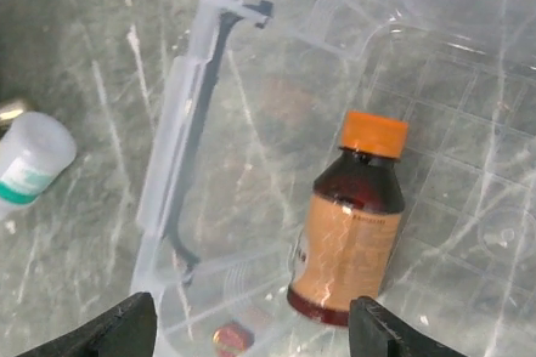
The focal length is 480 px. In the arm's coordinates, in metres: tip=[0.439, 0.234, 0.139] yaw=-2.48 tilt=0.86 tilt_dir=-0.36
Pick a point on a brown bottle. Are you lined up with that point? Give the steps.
Brown bottle: at (356, 203)
Where the gripper would land if lowered vertically: (354, 257)
Error right in the picture ≈ 0.000 m
Error up in the picture ≈ 0.024 m
Picture right, in the arm's axes = (cos(yaw), sin(yaw)) = (cos(-2.48), sin(-2.48)) = (-0.789, -0.614)
Picture up, in the arm's axes = (-sin(yaw), cos(yaw)) = (0.614, -0.789)
Move = error right * picture right + error up * picture up = 0.000 * (-0.789, -0.614) + 0.024 * (0.614, -0.789) = (0.015, -0.019) m
New position = tip + move = (0.439, 0.234) + (0.015, -0.019) = (0.454, 0.215) m
Distance to move = sqrt(0.015^2 + (-0.019)^2) = 0.024 m
Lined up (within 0.02 m)? 0.024 >= 0.02, so no
